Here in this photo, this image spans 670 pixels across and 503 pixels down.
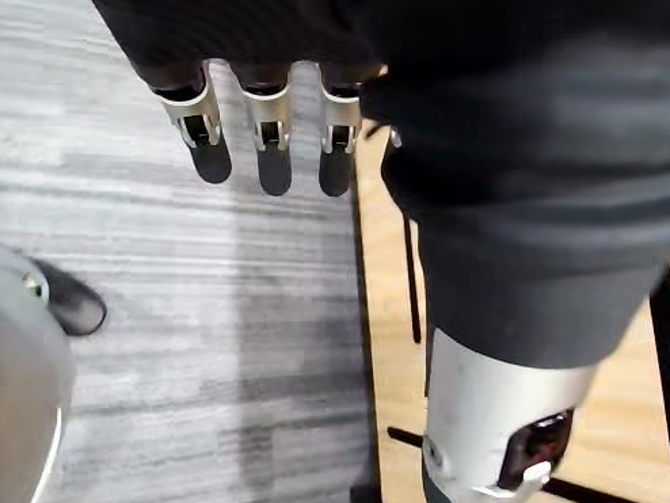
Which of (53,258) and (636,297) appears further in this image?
(53,258)

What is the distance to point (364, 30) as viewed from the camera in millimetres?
62

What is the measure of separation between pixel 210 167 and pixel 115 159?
0.542 meters

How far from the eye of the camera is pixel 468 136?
2.29 inches

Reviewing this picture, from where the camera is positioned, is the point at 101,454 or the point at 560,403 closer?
the point at 560,403

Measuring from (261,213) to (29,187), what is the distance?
1.076ft

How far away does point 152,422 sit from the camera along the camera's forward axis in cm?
55.0

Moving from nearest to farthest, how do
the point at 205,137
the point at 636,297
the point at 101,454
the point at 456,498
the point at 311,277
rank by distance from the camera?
the point at 636,297 < the point at 456,498 < the point at 205,137 < the point at 101,454 < the point at 311,277

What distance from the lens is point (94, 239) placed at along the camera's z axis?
22.69 inches

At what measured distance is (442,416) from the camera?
87 mm

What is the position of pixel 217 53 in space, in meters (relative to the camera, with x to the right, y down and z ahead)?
(-0.023, -0.039, 0.084)

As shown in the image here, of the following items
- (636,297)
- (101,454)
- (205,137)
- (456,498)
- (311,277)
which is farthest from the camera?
(311,277)

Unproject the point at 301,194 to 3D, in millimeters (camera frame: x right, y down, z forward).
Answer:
(-60, -100, 740)

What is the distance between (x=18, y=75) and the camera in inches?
23.24

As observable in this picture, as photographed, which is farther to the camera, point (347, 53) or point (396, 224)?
point (396, 224)

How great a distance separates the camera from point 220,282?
639 millimetres

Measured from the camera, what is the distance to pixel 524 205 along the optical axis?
6.0cm

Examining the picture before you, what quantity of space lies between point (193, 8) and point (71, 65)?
2.311ft

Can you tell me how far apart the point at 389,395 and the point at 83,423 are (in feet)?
1.414

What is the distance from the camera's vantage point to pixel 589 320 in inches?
2.62

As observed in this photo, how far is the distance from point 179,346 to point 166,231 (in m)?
0.177

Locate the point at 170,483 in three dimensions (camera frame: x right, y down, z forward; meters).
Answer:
(-0.232, 0.325, 0.540)

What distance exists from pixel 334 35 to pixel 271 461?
649 millimetres
